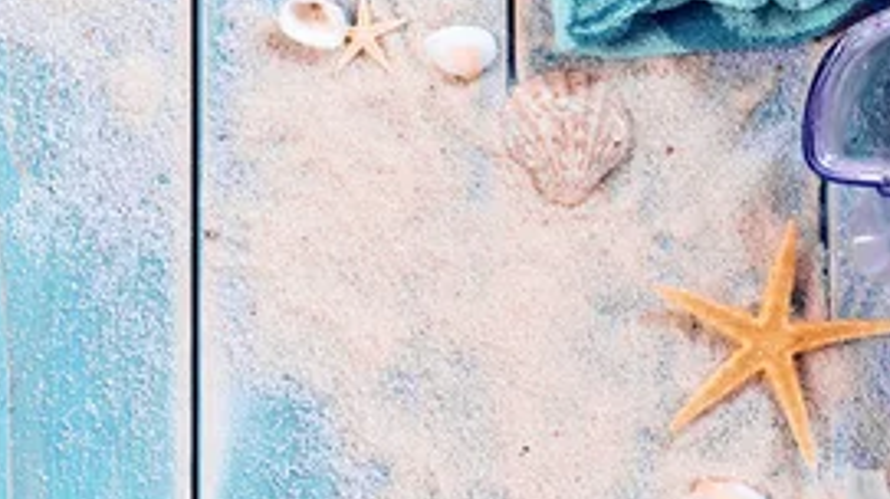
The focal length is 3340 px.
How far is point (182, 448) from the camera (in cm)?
127.9
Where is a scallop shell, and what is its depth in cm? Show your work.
Pixel: (566, 136)
Endpoints: (527, 83), (602, 182)
Span in the image = sqrt((602 - 527)**2 + (182 - 83)**2) = 124 px
Real span ~ 4.7 cm
Depth = focal length * real span / span in the image = 3340 * 4.7 / 124 = 126.6 cm
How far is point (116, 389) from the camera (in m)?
1.279
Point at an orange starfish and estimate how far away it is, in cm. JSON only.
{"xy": [766, 346], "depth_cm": 125.2}
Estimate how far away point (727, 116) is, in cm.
126.5
